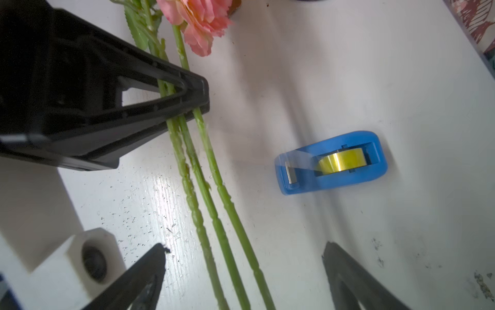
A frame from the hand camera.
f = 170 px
Is the gripper lined up with the pink rose at (203, 14) to within 2 inches? Answer yes or no.
No.
6 inches forward along the gripper axis — would that still leave it short of the pink rose at (203, 14)? Answer yes or no.
No.
